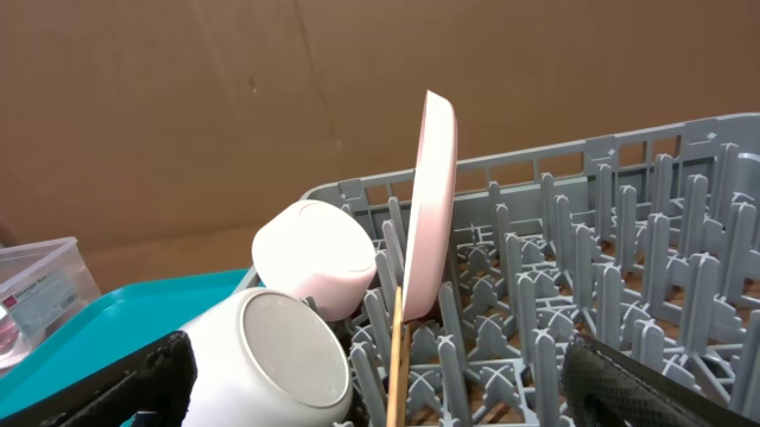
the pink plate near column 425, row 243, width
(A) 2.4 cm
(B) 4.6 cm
(A) 2.4 cm
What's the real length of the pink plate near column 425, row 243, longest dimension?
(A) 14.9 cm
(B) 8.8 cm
(A) 14.9 cm
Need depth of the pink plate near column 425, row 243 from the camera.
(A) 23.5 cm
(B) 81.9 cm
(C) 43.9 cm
(A) 23.5 cm
